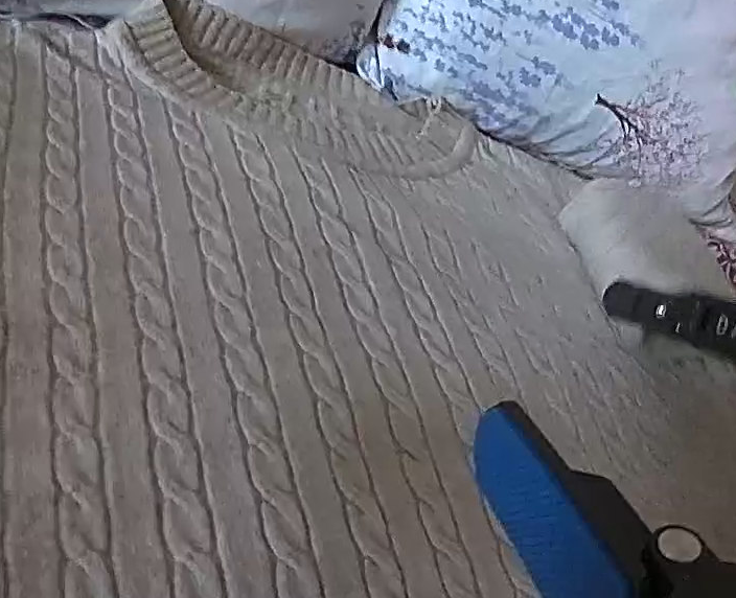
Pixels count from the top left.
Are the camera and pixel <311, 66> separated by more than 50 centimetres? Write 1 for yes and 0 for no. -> 0
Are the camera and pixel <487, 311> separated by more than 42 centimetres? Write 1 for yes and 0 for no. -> 0
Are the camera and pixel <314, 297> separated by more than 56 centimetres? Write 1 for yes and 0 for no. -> 0
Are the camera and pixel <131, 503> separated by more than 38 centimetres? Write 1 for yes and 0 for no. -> 0
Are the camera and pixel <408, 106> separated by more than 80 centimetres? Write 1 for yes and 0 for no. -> 0
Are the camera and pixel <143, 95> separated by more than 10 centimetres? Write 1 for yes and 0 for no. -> 1
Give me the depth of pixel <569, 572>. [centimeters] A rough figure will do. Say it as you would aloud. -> Eight centimetres.
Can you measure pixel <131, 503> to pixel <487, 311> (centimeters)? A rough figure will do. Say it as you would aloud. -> Eighteen centimetres.
